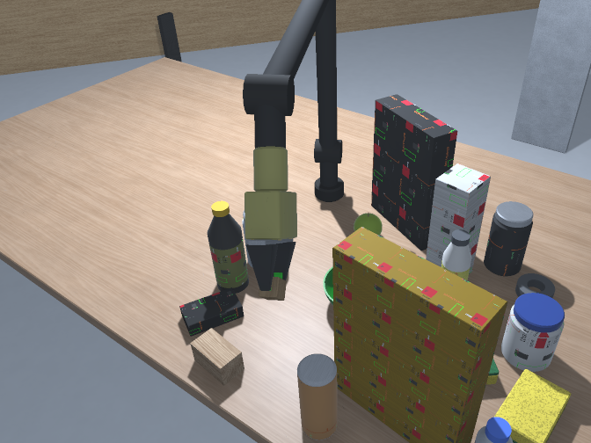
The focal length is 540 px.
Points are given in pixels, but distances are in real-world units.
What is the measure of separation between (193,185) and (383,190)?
47.8cm

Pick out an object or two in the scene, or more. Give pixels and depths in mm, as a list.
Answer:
- jar [508, 238]: 956 mm
- box [456, 210]: 900 mm
- cube [274, 290]: 695 mm

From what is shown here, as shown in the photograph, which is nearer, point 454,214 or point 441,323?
point 441,323

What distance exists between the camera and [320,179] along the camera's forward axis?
48.83 inches

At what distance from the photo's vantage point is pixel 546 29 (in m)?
2.378

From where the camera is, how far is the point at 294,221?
71.5cm

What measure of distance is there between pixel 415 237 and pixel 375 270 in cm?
48.5

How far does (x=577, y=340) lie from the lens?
2.897 feet

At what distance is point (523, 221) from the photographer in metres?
0.934

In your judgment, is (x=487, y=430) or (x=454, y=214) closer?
(x=487, y=430)

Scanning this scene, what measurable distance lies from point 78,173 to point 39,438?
762 millimetres

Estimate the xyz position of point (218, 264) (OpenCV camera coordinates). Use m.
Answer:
(-0.139, 0.077, 0.982)

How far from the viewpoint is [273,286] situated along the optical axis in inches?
27.46

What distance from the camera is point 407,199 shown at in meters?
1.073

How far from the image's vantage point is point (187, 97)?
1758mm

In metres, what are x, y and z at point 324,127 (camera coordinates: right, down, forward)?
(0.061, -0.201, 1.141)

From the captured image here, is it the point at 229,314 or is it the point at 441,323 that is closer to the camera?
the point at 441,323

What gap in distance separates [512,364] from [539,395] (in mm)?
81
